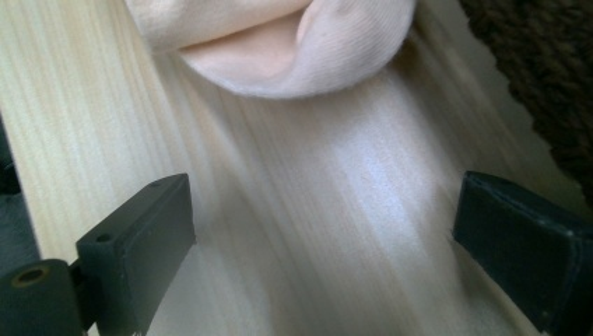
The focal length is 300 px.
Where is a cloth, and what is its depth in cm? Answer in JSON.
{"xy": [280, 42], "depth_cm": 10.1}
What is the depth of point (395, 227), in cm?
9.9
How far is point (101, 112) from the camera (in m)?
0.113
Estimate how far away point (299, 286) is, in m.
0.099
